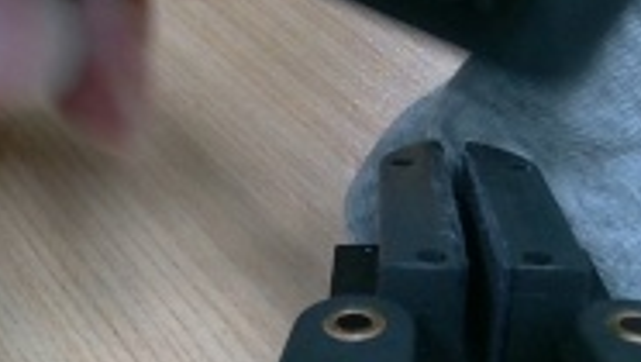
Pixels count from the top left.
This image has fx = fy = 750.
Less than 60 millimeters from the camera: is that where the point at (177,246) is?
No
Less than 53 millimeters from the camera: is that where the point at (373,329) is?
No
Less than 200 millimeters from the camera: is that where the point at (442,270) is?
Yes
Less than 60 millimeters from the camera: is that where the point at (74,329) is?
No
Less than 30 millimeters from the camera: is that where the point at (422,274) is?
No
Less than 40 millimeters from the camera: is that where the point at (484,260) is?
No
